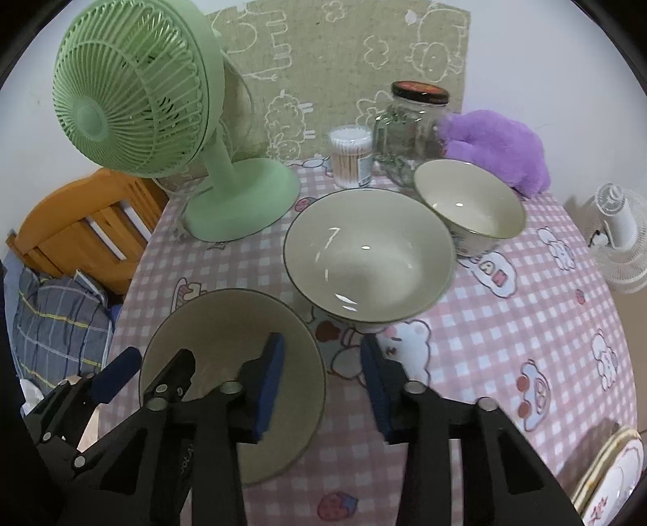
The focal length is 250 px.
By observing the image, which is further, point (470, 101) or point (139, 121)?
point (470, 101)

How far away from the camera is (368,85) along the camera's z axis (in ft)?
0.91

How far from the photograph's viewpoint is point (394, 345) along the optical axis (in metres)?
0.20

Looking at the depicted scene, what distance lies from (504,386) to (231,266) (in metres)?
0.30

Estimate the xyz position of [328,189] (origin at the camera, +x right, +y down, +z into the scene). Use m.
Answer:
(0.010, -0.118, 0.324)

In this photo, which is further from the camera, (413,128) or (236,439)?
(413,128)

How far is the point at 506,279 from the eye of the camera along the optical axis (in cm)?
22.0

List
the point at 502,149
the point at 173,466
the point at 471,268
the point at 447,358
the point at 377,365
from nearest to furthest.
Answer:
1. the point at 173,466
2. the point at 377,365
3. the point at 447,358
4. the point at 471,268
5. the point at 502,149

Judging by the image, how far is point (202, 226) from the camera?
290 millimetres

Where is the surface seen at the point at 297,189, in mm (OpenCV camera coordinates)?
(-33, -118, 320)

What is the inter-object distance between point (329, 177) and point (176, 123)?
0.785 feet

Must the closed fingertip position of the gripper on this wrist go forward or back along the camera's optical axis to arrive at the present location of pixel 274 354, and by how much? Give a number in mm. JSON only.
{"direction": "back", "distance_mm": 26}

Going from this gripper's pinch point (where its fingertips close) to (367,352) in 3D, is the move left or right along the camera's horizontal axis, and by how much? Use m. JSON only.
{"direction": "right", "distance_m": 0.019}

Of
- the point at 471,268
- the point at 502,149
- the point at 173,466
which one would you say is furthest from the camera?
the point at 502,149

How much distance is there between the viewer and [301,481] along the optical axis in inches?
5.58

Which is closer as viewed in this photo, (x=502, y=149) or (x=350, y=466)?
(x=350, y=466)

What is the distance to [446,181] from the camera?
238 millimetres

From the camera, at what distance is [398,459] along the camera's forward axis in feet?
0.48

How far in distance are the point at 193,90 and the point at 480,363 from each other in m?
0.31

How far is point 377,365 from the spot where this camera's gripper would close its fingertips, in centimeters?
4.2

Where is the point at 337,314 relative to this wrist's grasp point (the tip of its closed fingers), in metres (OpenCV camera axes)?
(0.008, -0.015, 0.015)

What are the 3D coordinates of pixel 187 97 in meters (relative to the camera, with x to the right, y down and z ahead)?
(-0.093, -0.124, 0.120)

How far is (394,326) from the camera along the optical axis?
8.21 inches

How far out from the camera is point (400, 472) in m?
0.14

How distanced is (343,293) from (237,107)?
12.56 inches

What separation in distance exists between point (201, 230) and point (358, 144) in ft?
0.73

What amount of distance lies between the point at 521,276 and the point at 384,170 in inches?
9.51
